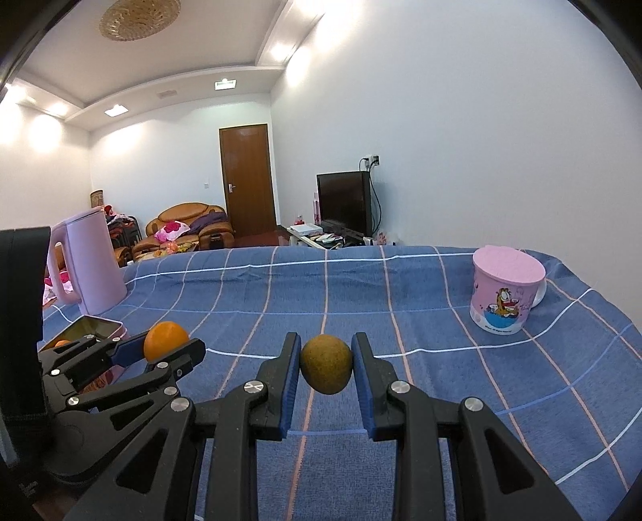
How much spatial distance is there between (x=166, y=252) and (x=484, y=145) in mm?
2403

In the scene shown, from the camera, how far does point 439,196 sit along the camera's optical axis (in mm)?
1119

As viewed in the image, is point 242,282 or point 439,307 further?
point 242,282

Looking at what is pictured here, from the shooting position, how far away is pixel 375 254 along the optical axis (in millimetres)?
375

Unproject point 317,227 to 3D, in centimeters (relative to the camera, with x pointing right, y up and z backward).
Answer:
(-5.6, 45.1, -223.9)

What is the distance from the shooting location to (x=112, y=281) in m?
0.39

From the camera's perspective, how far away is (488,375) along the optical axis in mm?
189

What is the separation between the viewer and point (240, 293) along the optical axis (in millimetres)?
375

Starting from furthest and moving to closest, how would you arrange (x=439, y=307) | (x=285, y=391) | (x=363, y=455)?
(x=439, y=307) → (x=363, y=455) → (x=285, y=391)

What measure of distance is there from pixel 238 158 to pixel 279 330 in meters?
4.33

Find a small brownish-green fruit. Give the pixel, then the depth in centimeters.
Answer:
[327,363], 10.6 centimeters

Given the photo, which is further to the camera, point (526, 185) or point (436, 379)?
point (526, 185)

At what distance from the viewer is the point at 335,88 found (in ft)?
5.59

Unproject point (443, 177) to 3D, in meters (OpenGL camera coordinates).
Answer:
(0.599, 0.492, -1.054)

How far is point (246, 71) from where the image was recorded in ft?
8.43

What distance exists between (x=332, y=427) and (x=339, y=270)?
9.39 inches

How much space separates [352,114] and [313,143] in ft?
2.86

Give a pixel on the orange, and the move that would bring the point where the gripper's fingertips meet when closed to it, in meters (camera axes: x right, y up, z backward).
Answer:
(165, 340), offset (-0.108, -0.007, -0.009)

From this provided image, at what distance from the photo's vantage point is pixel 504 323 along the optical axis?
233 mm

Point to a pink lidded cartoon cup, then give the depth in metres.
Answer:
(505,292), 0.219 metres
